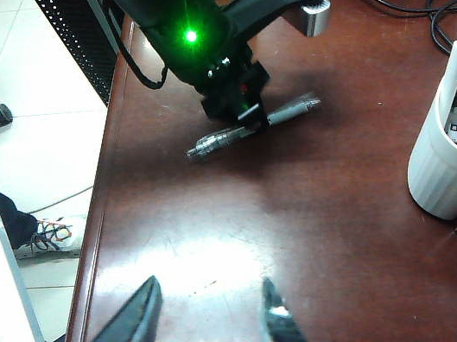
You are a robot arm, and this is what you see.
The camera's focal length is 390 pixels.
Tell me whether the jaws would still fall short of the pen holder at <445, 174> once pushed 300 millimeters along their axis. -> Nope
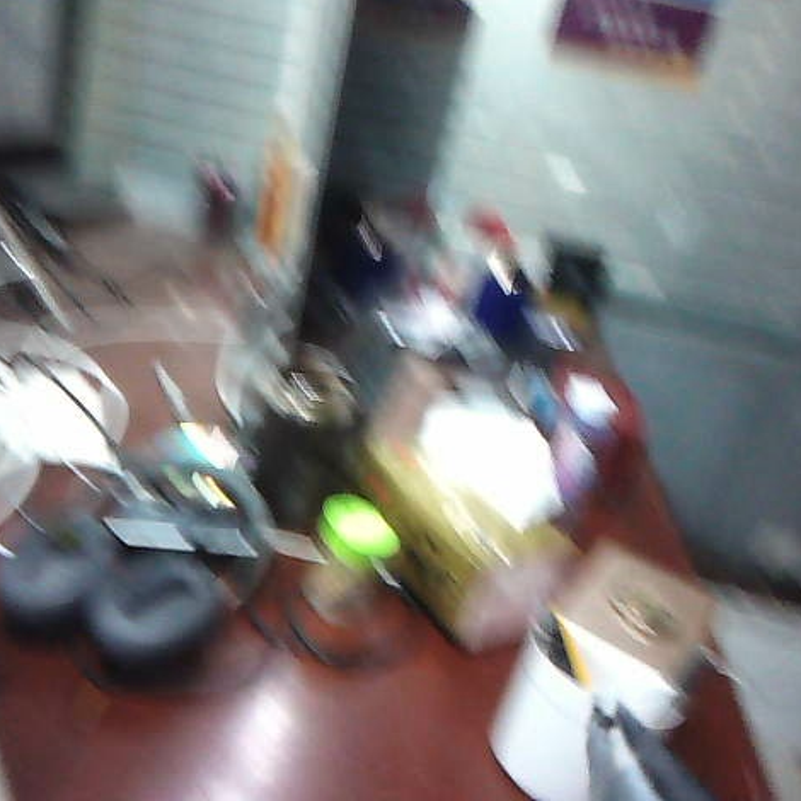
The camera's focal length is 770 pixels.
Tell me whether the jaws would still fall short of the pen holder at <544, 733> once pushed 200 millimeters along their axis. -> Yep
